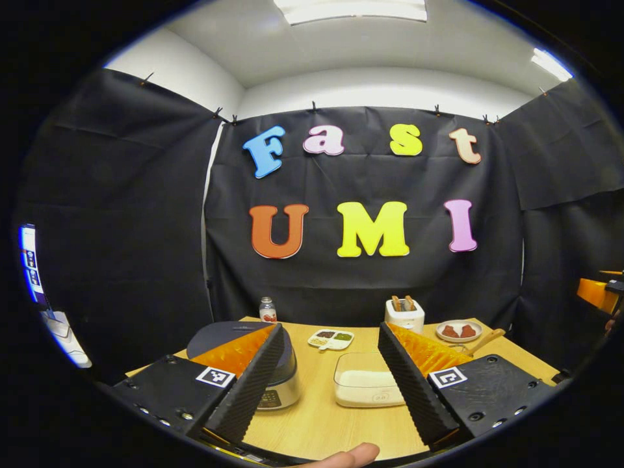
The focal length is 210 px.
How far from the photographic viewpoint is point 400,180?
89.7 centimetres

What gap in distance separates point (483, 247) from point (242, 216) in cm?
121.1

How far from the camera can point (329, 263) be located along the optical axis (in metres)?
0.932

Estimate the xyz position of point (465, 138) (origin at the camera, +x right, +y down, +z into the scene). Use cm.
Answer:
(82.9, -62.2, 80.1)

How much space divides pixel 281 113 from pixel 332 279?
1.145 metres

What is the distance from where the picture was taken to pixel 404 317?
0.535 m

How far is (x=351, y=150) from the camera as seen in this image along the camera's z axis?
96.7 cm

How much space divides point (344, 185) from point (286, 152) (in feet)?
1.272

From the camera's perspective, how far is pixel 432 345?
0.282ft

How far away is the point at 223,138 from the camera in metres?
1.124

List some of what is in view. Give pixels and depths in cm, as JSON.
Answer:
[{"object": "silver rice cooker", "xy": [281, 383], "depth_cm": 27.0}]

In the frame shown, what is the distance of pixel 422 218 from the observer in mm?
863

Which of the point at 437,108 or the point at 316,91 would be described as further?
the point at 316,91

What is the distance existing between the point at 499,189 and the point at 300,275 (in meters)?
1.121

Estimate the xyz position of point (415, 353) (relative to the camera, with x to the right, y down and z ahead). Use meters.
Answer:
(0.051, 0.072, 0.081)

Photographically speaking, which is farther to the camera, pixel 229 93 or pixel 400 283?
pixel 229 93

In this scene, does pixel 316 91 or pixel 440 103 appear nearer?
pixel 440 103

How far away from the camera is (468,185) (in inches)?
30.81
